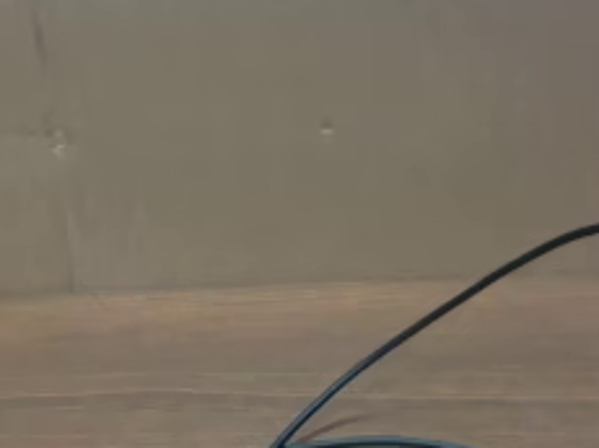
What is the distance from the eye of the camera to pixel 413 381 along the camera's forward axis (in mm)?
498

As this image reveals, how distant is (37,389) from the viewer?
19.60 inches

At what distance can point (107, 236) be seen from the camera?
628 mm

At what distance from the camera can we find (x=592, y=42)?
0.595 meters

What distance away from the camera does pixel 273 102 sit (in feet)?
1.973

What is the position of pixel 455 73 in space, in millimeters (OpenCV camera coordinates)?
(99, -98, 599)

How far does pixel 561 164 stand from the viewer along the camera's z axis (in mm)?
619

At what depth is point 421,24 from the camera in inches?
23.18

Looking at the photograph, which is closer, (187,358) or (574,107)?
(187,358)

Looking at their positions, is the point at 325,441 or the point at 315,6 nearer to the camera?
the point at 325,441

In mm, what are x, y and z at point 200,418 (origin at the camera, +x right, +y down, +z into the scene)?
(-55, 109, 463)

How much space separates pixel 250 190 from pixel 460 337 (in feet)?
0.592

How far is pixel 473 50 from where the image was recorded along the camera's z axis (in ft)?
1.949

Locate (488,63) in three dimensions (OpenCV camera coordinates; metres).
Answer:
(0.119, -0.103, 0.598)

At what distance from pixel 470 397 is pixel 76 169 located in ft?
1.048

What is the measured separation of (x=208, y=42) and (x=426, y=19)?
0.142 m

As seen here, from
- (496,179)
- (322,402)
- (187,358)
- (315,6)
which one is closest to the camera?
(322,402)

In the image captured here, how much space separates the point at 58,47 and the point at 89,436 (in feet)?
0.931

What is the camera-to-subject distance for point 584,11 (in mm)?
589

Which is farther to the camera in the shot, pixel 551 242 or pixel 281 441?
pixel 551 242

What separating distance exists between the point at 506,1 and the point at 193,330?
0.958ft

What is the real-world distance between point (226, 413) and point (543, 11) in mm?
329

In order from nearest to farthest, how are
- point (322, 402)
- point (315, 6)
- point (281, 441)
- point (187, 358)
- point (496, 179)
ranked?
point (281, 441) < point (322, 402) < point (187, 358) < point (315, 6) < point (496, 179)
